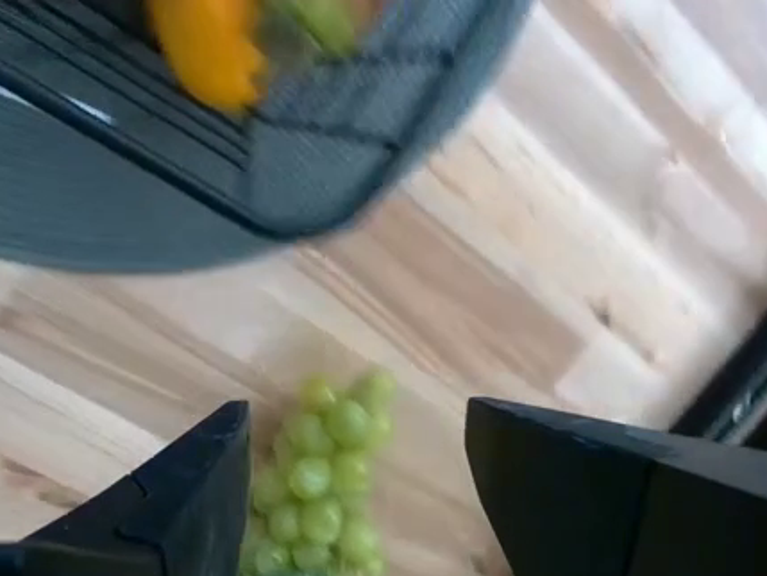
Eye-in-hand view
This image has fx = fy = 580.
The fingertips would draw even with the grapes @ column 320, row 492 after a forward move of 10.9 centimetres.
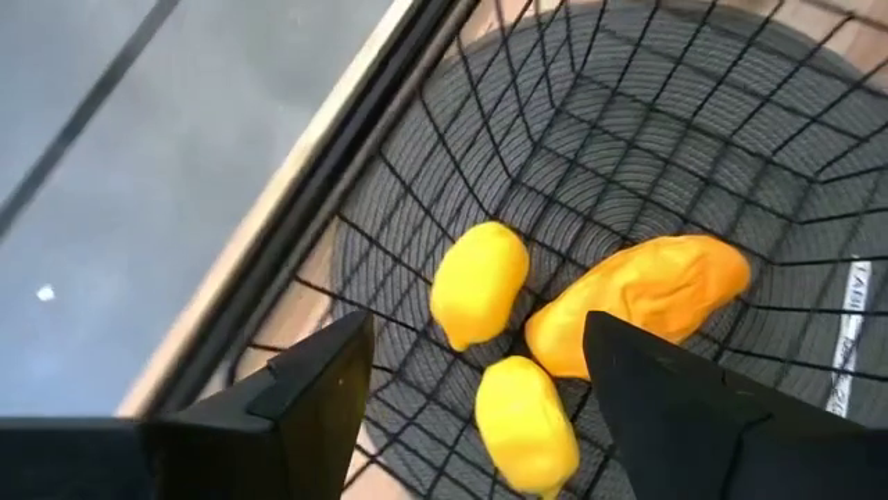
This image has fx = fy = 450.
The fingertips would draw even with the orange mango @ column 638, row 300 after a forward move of 10.2 centimetres.
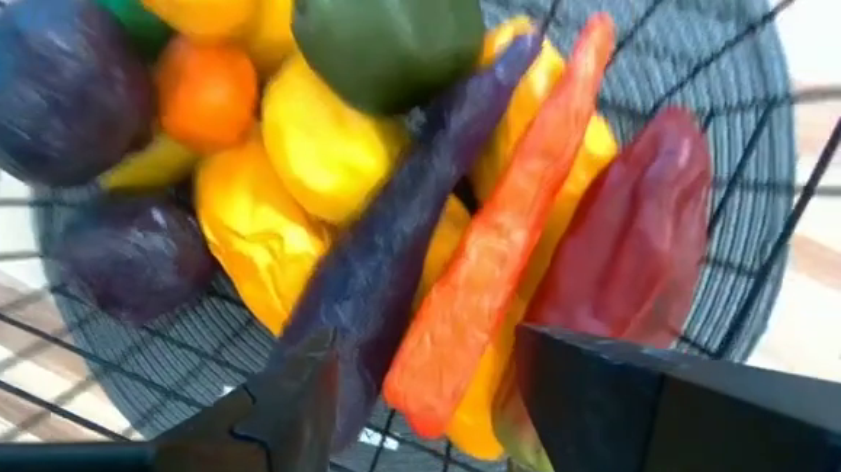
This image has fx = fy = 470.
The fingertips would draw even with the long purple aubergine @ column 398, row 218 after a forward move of 4.7 centimetres.
